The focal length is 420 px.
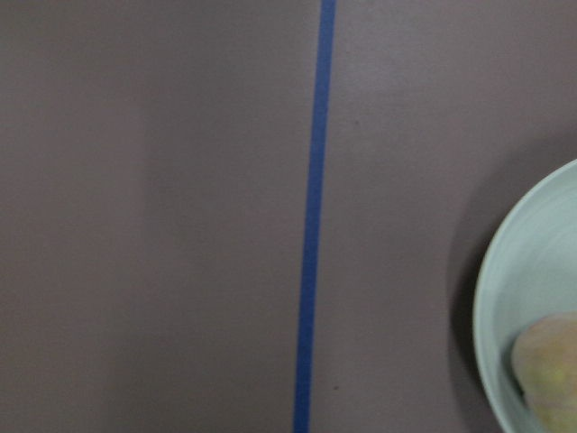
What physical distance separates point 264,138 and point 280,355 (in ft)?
0.472

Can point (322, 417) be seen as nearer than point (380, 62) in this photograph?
Yes

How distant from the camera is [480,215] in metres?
0.272

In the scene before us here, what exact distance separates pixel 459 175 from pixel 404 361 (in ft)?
0.414

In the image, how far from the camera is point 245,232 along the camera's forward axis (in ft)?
0.907

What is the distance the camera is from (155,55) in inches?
11.46

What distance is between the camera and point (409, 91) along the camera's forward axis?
28.3cm

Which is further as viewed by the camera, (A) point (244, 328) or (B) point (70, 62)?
(B) point (70, 62)

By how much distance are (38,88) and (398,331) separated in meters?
0.297

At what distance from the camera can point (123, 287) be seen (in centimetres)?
27.5

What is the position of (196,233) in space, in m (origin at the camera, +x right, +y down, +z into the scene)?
(-0.062, 0.012, 0.278)

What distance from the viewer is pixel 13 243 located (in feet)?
0.922

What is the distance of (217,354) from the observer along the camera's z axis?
26.9cm

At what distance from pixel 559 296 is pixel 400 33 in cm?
20.1

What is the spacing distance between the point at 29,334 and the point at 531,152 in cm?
35.4

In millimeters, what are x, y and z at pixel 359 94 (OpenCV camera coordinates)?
(48, -82, 284)

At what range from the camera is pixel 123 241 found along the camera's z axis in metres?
0.278

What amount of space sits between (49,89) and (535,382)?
359 millimetres

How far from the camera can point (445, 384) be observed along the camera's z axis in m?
0.263

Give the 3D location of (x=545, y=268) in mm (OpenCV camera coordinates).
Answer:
(161, 33, 260)

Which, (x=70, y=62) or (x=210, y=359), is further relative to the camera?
(x=70, y=62)
